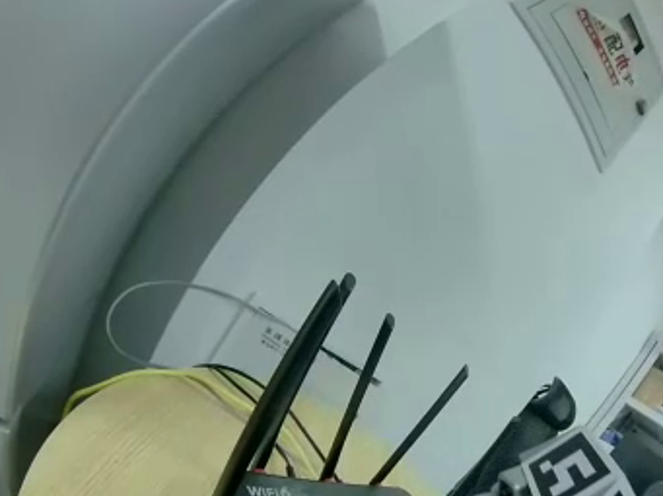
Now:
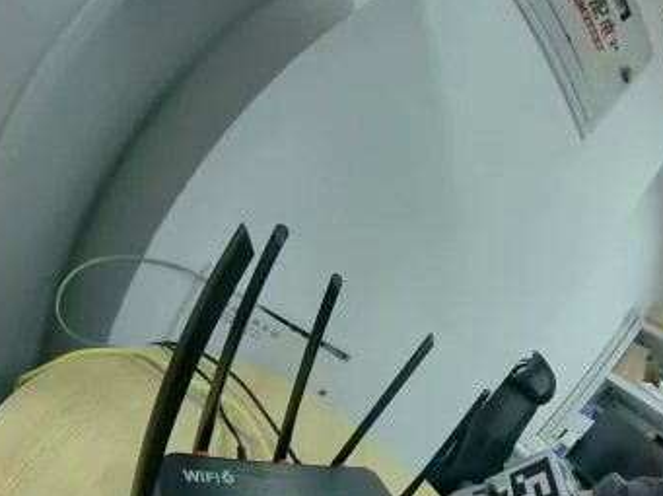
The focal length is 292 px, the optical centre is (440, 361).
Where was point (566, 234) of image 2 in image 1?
[586, 264]
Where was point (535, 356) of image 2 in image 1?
[556, 383]
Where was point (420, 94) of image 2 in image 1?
[451, 137]
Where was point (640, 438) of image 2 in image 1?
[660, 464]
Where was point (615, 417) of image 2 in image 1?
[635, 442]
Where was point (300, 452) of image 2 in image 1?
[341, 472]
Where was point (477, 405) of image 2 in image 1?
[503, 434]
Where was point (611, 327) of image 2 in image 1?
[631, 353]
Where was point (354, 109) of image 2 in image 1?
[391, 152]
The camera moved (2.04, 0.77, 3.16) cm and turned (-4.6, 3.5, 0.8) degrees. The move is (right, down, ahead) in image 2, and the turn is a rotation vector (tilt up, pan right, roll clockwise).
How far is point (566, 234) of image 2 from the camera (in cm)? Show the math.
Match in image 1: (586, 264)
Lens distortion: too large to triangulate
Depth: about 78.5 cm
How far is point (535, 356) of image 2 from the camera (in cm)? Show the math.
Match in image 1: (556, 383)
Lens distortion: small
Corrected for the turn = (556, 383) rotated by (4.6, -3.5, -0.8) degrees = (536, 358)
Parallax in y = 358 - 356 = 2 px, too small to triangulate
Depth: about 115.5 cm
